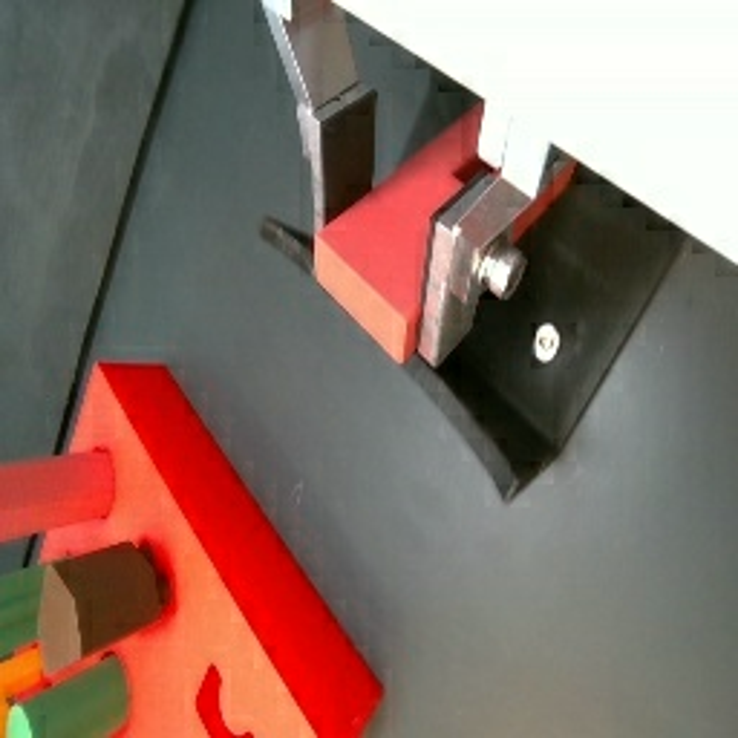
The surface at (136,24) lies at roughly 31.4 centimeters from the camera.
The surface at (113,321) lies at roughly 37.1 centimeters from the camera.
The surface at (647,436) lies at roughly 17.3 centimeters from the camera.
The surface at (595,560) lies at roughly 18.2 centimeters from the camera.
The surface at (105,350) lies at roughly 37.8 centimeters from the camera.
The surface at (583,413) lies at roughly 18.4 centimeters from the camera.
